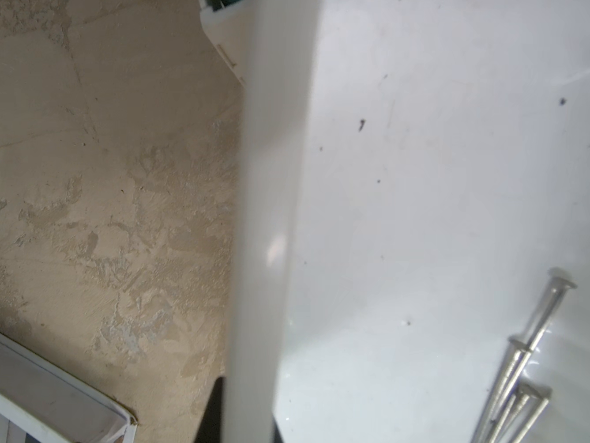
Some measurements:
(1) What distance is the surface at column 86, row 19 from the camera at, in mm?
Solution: 197 mm
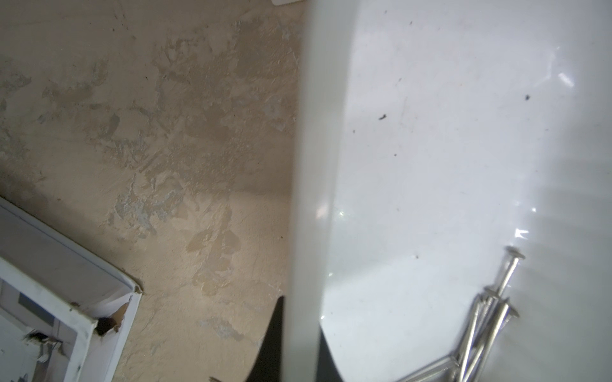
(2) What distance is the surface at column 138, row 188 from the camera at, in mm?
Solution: 183 mm
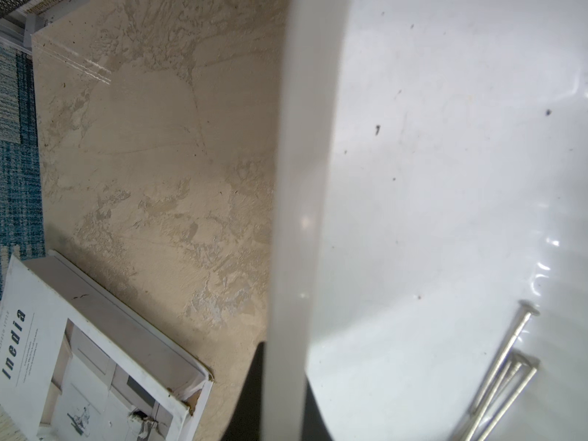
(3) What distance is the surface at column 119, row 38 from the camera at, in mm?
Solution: 273 mm
